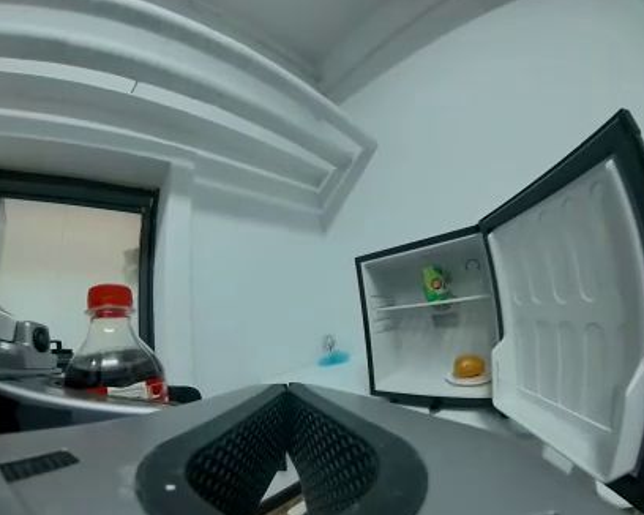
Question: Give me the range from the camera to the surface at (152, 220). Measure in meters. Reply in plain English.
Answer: The surface at (152, 220) lies at roughly 0.860 metres from the camera.

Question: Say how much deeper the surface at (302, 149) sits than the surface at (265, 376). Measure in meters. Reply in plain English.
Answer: The front-to-back separation from the surface at (265, 376) back to the surface at (302, 149) is 0.227 metres.

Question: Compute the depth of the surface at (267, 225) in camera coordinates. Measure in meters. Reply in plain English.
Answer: The surface at (267, 225) has a depth from the camera of 1.101 metres.

